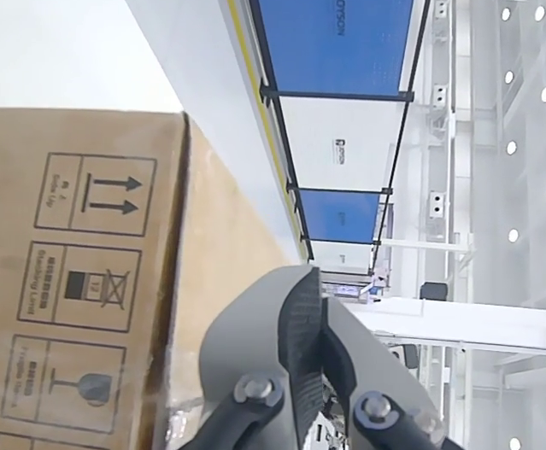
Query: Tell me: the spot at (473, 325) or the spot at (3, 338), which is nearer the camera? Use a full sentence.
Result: Between the spot at (473, 325) and the spot at (3, 338), the one more in the foreground is the spot at (3, 338).
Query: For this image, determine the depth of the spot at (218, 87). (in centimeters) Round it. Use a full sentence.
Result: The z-distance from the camera to the spot at (218, 87) is 250 cm.
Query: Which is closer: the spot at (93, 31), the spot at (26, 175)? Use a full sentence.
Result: Weighing the spot at (93, 31) against the spot at (26, 175) for camera distance, the nearer is the spot at (26, 175).
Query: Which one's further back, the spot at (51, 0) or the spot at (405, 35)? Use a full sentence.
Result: Measured from the camera, the farther of the spot at (51, 0) and the spot at (405, 35) is the spot at (405, 35).
